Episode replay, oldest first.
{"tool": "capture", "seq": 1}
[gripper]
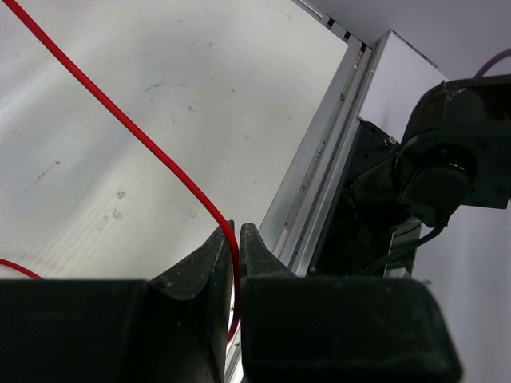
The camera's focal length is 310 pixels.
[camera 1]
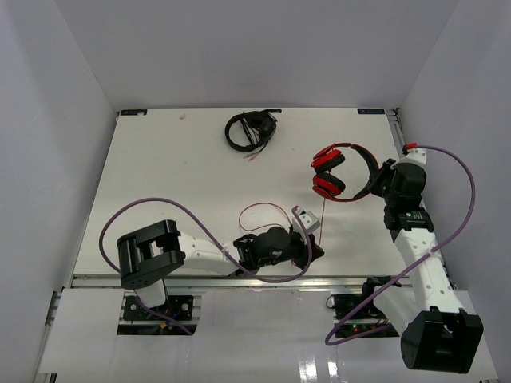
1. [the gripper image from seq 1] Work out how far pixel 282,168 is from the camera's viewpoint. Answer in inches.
12in, roughly.
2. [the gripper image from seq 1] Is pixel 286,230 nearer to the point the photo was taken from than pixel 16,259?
no
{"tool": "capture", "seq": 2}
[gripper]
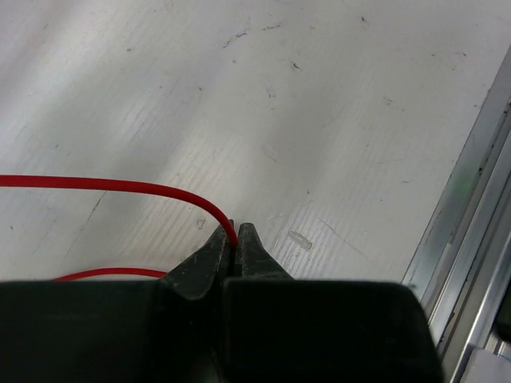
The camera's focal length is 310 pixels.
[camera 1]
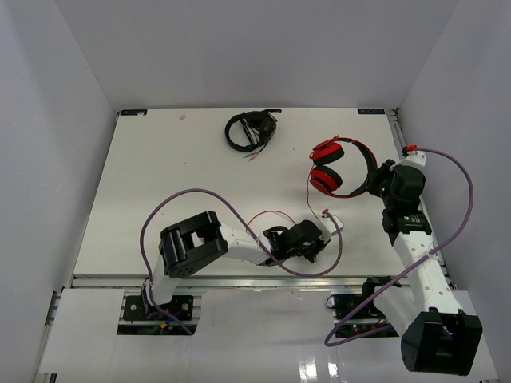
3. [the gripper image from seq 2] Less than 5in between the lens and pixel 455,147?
no
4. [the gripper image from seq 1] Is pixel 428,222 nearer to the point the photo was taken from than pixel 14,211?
no
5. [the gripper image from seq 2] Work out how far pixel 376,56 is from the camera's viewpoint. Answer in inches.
I'd estimate 7in.
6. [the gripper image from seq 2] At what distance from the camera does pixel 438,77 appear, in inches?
Roughly 7in from the viewpoint.
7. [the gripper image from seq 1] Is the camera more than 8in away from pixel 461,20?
yes
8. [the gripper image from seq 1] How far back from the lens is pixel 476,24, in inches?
16in.
